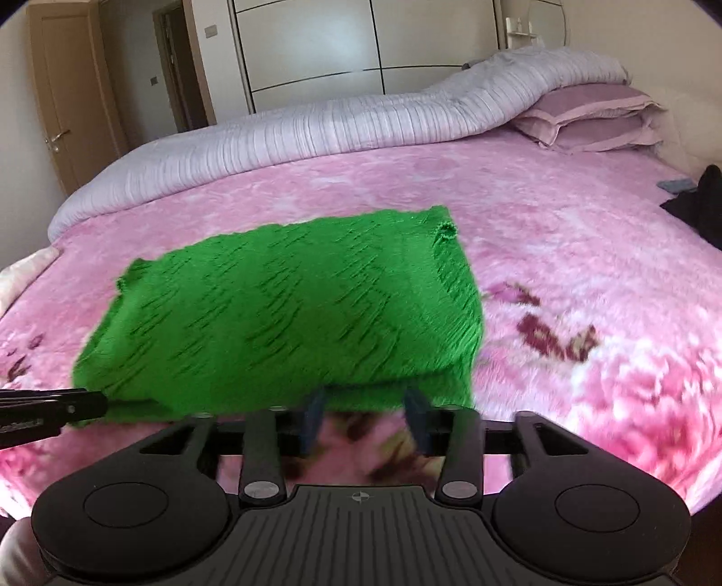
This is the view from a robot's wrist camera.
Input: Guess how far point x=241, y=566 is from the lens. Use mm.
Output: 38 mm
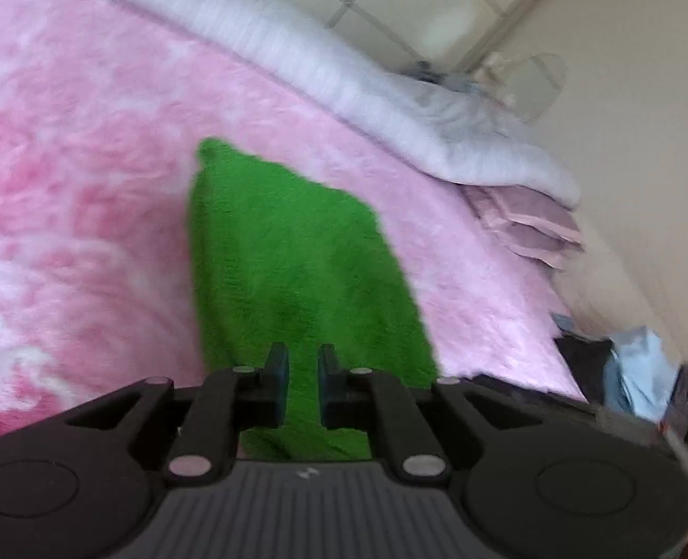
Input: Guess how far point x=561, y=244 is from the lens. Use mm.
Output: 1236 mm
